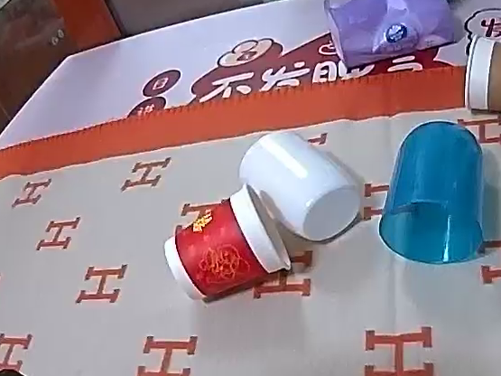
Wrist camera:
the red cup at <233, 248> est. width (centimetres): 8.6
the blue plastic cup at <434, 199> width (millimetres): 68
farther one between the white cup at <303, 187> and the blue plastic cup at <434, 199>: white cup
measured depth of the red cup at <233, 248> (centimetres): 40.4
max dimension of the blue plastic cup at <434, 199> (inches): 4.3
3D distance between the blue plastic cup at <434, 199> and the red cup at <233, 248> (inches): 5.8
